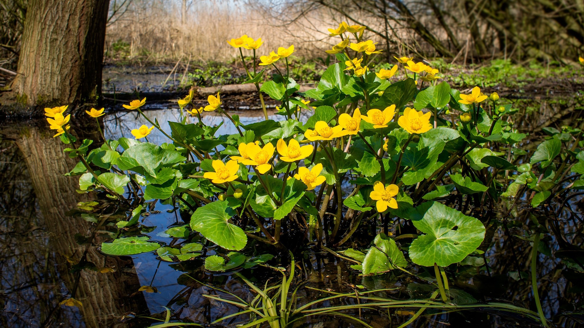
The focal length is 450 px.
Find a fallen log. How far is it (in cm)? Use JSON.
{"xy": [232, 89], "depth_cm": 238.3}
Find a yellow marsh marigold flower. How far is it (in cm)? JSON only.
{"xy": [323, 132], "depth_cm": 55.3}
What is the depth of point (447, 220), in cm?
61.9
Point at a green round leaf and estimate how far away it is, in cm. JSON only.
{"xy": [444, 235], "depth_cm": 61.3}
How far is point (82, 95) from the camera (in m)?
1.876
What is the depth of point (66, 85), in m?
1.799
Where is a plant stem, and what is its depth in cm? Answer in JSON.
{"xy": [535, 279], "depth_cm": 58.3}
